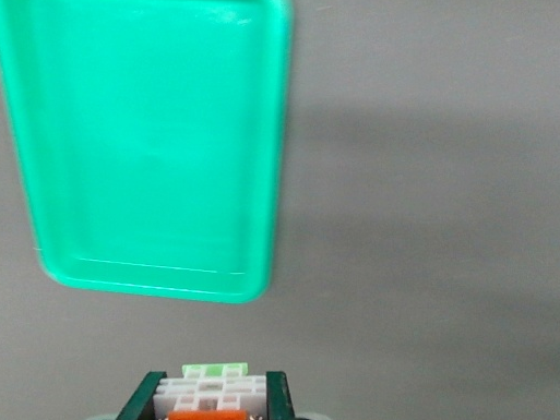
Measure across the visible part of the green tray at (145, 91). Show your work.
Real size ≈ 26.8 cm
Opposite edges: (15, 144), (281, 144)
Size in pixels = 281 − 15 = 266 px
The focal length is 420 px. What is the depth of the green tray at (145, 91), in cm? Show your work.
Distance from the camera = focal length × real size ÷ size in pixels = 420 × 26.8 ÷ 266 = 42.3 cm
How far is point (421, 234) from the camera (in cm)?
46.0
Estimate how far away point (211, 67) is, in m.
0.400
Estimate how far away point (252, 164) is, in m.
0.441
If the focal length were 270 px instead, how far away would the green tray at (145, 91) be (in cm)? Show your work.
Distance from the camera = focal length × real size ÷ size in pixels = 270 × 26.8 ÷ 266 = 27.2 cm
